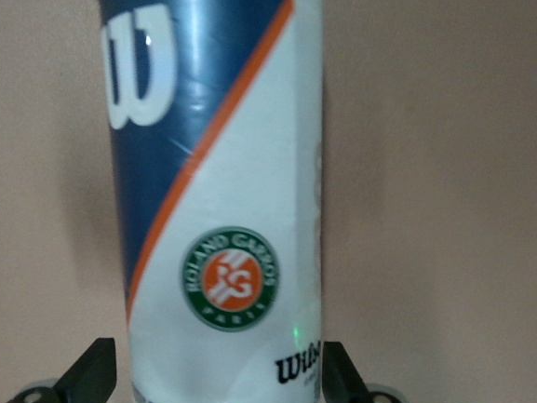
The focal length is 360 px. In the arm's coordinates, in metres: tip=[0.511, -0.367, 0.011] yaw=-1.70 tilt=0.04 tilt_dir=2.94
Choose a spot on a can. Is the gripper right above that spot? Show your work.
Can: at (213, 78)
Where the gripper would land: (222, 343)
Offset right in the picture ~ 0.006 m, after correcting for the viewing angle (in raw pixels, the point is left of the landing spot)
Offset up in the picture ~ 0.109 m
Picture right, in the arm's axes = (cos(yaw), sin(yaw)) = (cos(-1.70), sin(-1.70)) = (-0.129, -0.992)
Picture up, in the arm's axes = (-sin(yaw), cos(yaw)) = (0.992, -0.129)
Move = offset right * picture right + offset up * picture up = 0.006 * (-0.129, -0.992) + 0.109 * (0.992, -0.129) = (0.107, -0.020) m
New position = tip + move = (0.511, -0.367) + (0.107, -0.020) = (0.618, -0.387) m
Distance to move = sqrt(0.107**2 + (-0.020)**2) = 0.109 m
Lined up (within 0.02 m)? 0.109 >= 0.02, so no
